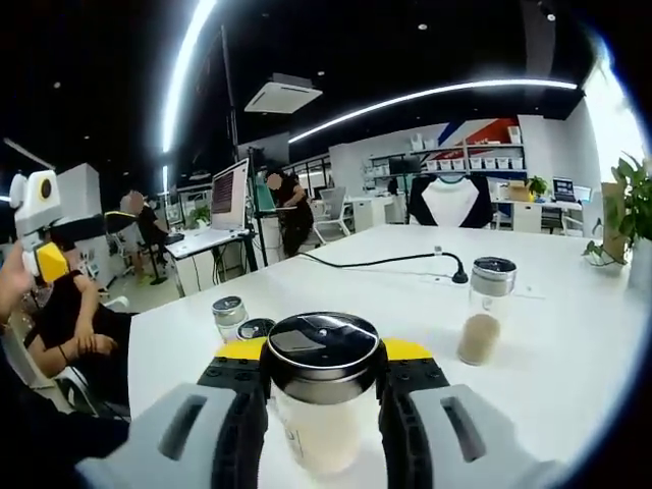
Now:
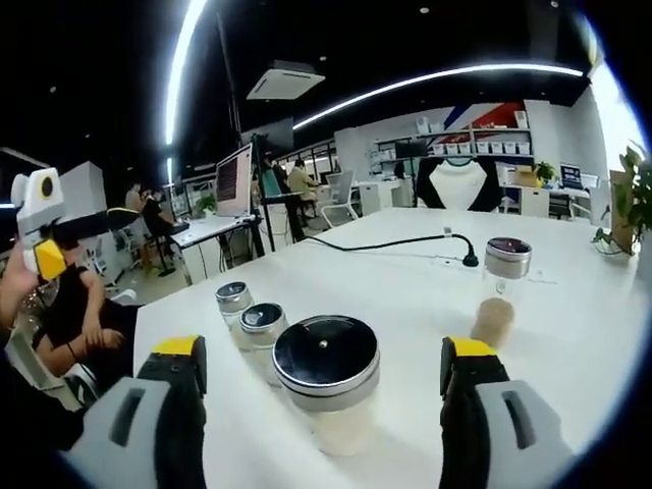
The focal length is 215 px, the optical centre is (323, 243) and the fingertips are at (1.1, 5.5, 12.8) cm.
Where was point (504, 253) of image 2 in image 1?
[489, 272]
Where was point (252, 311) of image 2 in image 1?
[247, 325]
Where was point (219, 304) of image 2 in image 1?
[215, 317]
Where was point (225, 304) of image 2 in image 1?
[221, 317]
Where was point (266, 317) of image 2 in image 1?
[260, 331]
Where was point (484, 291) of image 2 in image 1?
[471, 308]
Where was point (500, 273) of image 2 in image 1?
[485, 292]
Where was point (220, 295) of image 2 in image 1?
[216, 309]
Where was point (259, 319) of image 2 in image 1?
[254, 333]
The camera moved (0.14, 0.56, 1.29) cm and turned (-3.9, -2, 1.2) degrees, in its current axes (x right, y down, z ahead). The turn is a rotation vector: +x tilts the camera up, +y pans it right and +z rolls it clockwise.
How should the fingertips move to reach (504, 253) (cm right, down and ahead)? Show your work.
Same point in image 1: (489, 272)
Lens distortion: too large to triangulate
Depth by eye ≈ 14.6 cm
Right of the camera ≈ 16.9 cm
Down from the camera ≈ 0.9 cm
Offset = (right, down, depth) - fingertips = (16.9, 0.9, 14.6) - (1.1, 5.5, 12.8) = (15.8, -4.6, 1.8) cm
Between the fingers? no
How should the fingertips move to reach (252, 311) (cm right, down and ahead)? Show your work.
Same point in image 1: (247, 325)
Lens distortion: small
Without the rotation = (247, 325) rotated by (3.9, 2, -1.2) degrees = (259, 309)
Parallax in x = 259 - 252 = 7 px, too small to triangulate
Depth by eye ≈ 19.3 cm
Right of the camera ≈ -6.9 cm
Down from the camera ≈ 6.6 cm
Offset = (right, down, depth) - fingertips = (-6.9, 6.6, 19.3) - (1.1, 5.5, 12.8) = (-8.0, 1.1, 6.5) cm
Between the fingers? no
